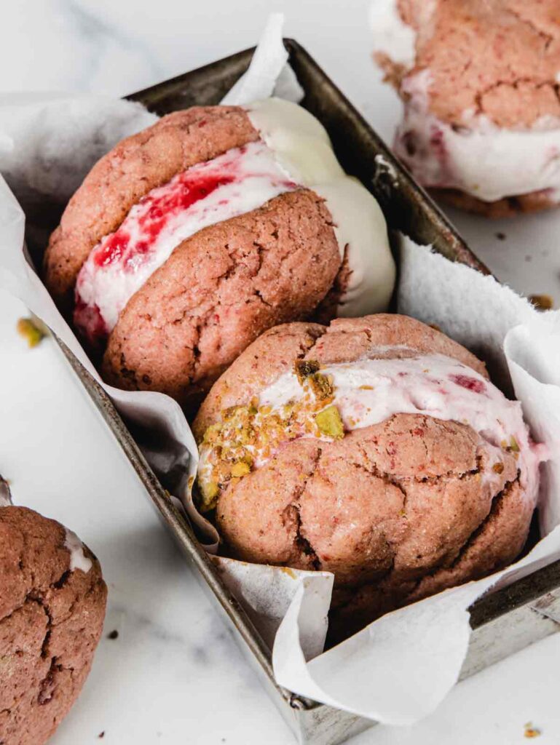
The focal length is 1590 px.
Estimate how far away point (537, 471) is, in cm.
35.5
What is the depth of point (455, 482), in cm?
33.4
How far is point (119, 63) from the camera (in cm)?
47.9
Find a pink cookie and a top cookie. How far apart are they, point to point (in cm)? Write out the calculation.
Pink cookie: at (367, 460), depth: about 33.5 cm
Top cookie: at (215, 242), depth: about 36.1 cm
Difference across the image: about 5.9 cm
Depth difference = 36.1 - 33.5 = 2.6 cm
Total distance = sqrt(difference across the image^2 + depth difference^2) = sqrt(5.9^2 + 2.6^2) = 6.4 cm
